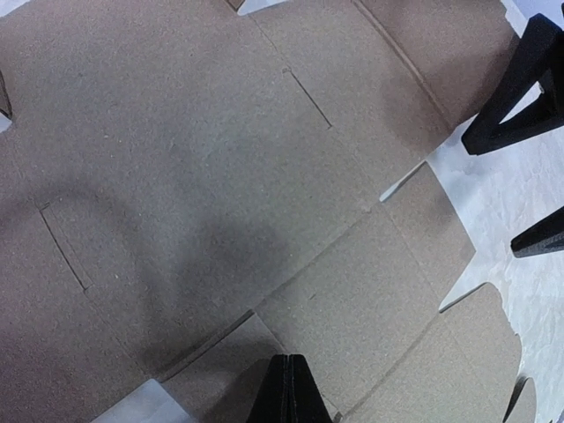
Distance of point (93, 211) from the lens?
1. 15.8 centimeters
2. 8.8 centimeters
2. 8.8 centimeters
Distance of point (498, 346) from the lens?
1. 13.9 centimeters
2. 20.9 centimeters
1. 13.9 centimeters
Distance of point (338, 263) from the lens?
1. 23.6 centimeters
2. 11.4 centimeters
2. 11.4 centimeters
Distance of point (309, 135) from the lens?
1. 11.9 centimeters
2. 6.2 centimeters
1. 11.9 centimeters
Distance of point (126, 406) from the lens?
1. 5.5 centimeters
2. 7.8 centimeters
2. 7.8 centimeters
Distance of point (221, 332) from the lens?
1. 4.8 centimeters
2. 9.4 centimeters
2. 9.4 centimeters
